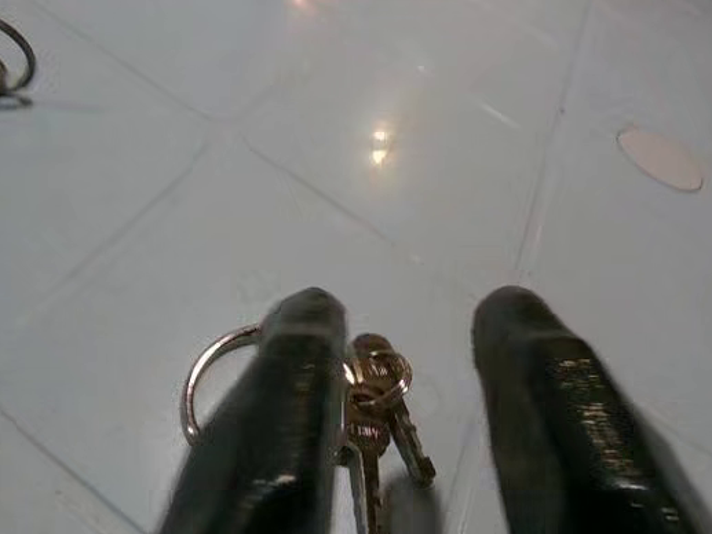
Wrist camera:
Tell me how far into the scene the surface at (255,304) sits, measured from the camera. Answer in inches.
5.9 inches
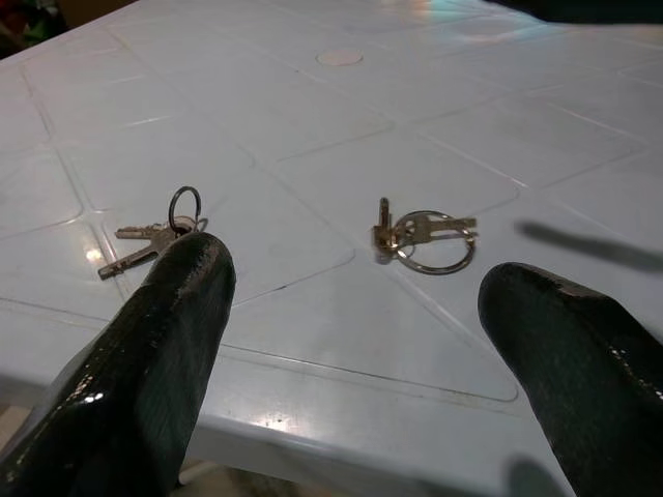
Tell me how far into the scene the surface at (266,283) sits, measured from the camera. Answer in inches.
8.1 inches
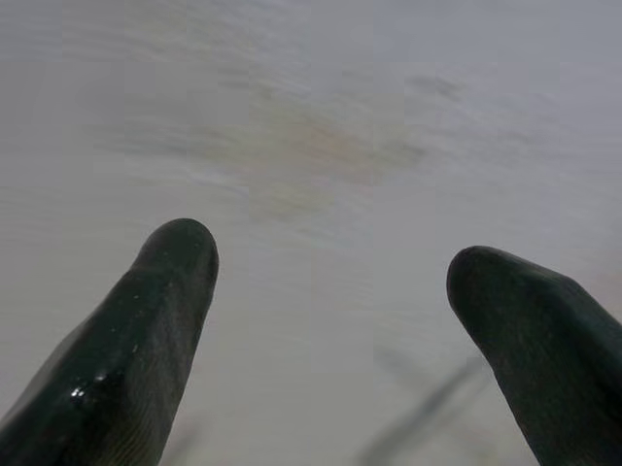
Tell me how far into the scene the surface at (314,254) sits, measured from the camera. Answer in inches.
6.6 inches
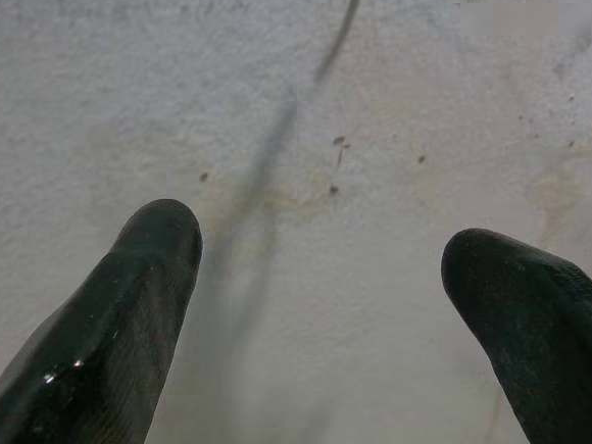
Tell me how far into the scene the surface at (125,312) sits, measured from the camera. Answer in inches.
2.5 inches
